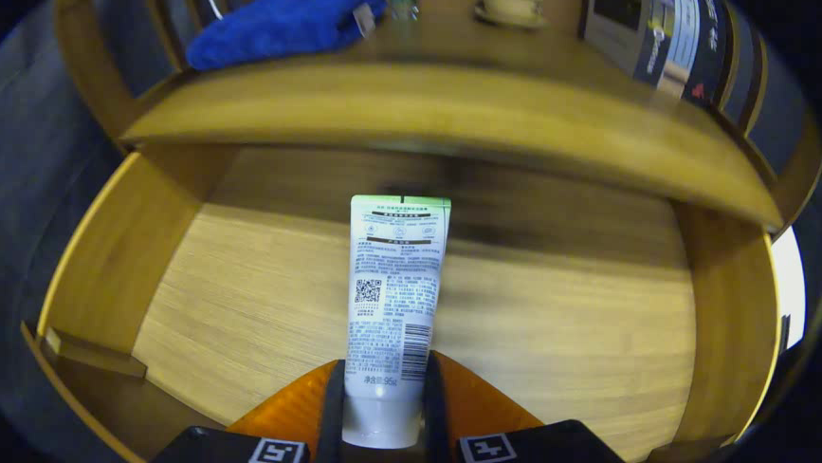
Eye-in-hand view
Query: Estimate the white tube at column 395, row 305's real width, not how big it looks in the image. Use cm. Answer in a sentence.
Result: It measures about 3.6 cm.
